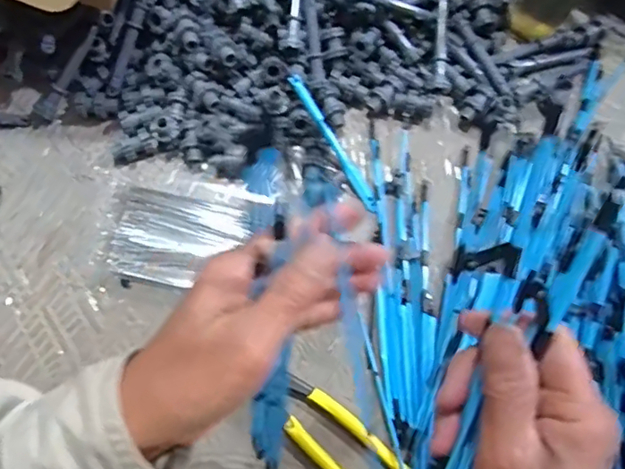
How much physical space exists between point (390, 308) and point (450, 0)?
29.5cm

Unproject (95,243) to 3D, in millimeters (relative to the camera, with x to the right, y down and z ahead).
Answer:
(-194, 8, 488)

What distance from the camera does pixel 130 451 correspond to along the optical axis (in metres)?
0.22

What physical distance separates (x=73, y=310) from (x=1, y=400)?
0.762 ft

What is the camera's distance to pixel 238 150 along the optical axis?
51.5cm

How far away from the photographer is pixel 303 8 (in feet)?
1.68

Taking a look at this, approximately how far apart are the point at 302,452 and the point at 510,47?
1.402 feet

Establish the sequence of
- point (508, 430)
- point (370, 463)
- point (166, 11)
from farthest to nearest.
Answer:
point (166, 11) → point (370, 463) → point (508, 430)

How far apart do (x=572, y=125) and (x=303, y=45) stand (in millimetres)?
264

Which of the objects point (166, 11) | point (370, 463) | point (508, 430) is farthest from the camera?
point (166, 11)

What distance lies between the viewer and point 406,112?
0.54m

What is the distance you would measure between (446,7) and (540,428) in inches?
16.37

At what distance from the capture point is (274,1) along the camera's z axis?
502 mm

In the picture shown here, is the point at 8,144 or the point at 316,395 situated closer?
the point at 316,395

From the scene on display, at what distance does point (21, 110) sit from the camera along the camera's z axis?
0.52 meters

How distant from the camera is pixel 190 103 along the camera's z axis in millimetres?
505

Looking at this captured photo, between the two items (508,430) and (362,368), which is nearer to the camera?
(508,430)

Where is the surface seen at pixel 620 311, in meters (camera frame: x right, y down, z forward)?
(0.240, 0.060, 0.448)

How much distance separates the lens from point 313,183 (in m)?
0.51

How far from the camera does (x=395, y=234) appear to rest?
0.51 m

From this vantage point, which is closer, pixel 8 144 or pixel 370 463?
pixel 370 463

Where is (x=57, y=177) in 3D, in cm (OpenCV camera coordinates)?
(-23.5, -5.2, 50.3)

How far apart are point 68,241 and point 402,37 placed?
36.1 cm
